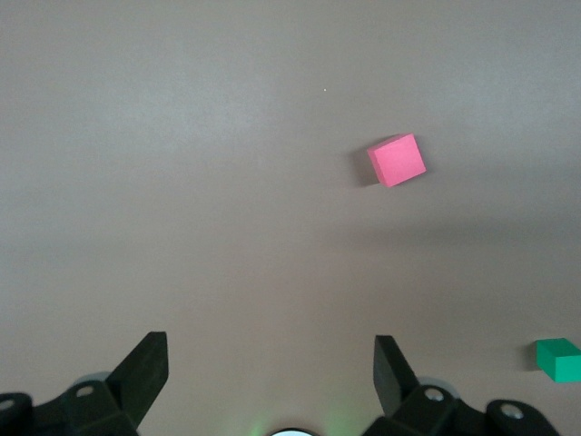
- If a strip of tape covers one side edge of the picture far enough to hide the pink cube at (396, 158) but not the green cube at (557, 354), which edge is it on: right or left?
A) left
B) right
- A
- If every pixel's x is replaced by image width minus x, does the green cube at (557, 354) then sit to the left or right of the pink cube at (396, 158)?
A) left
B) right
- A
